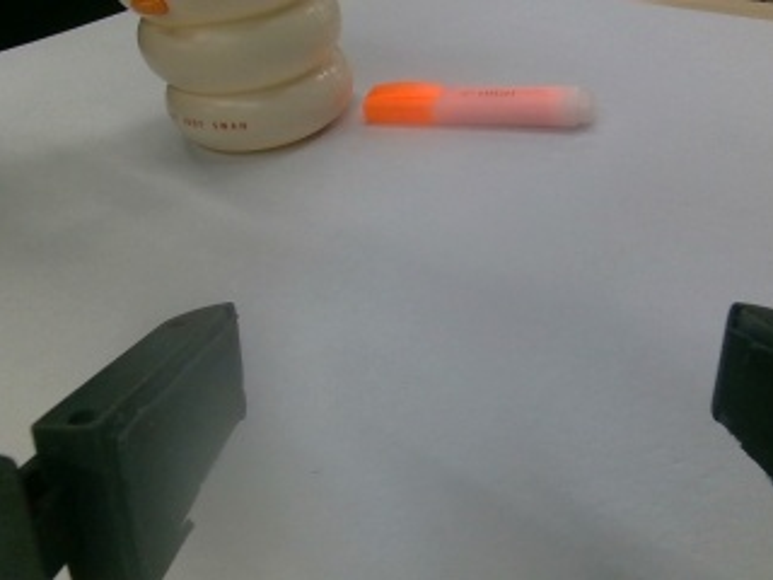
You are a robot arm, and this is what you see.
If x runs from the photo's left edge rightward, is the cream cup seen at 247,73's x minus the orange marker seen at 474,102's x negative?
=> yes
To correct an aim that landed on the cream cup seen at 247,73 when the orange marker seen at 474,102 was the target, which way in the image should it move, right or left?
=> right
